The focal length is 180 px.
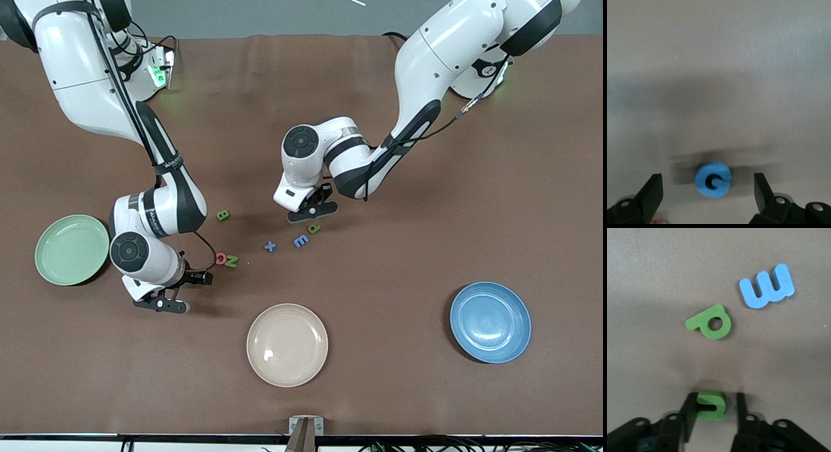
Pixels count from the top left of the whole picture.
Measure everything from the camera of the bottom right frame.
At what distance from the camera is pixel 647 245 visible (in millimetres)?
136

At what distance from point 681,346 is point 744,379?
0.058 metres

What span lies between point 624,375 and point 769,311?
0.431ft

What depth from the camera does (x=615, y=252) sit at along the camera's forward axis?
0.454 ft

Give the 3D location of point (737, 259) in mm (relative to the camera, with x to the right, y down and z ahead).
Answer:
(14, -59, 133)

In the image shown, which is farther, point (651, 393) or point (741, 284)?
point (651, 393)

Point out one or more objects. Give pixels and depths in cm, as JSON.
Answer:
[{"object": "small green letter", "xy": [720, 405], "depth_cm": 14.5}]

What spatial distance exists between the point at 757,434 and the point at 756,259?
117 mm

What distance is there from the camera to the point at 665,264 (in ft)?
0.451

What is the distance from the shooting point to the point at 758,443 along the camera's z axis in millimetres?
86

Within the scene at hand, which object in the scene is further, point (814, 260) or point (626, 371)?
point (626, 371)

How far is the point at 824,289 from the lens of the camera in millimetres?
133

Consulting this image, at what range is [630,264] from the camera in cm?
13.9

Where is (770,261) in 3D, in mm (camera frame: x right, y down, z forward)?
(38, -58, 132)

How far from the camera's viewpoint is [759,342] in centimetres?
14.3

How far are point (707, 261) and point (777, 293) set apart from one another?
5.6cm

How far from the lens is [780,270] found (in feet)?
0.414
